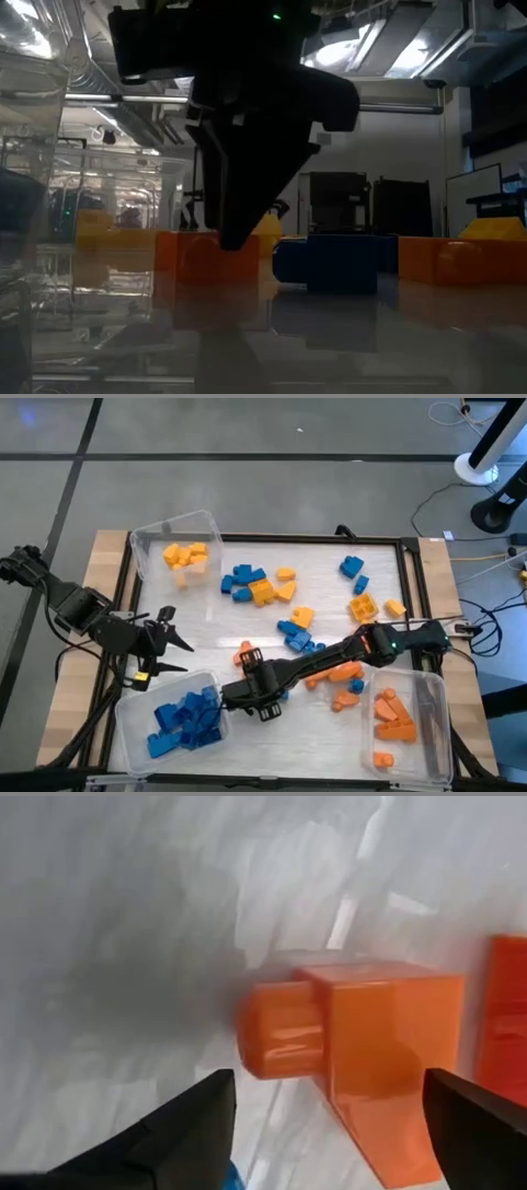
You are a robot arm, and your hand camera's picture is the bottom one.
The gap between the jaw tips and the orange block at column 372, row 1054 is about 15 millimetres.
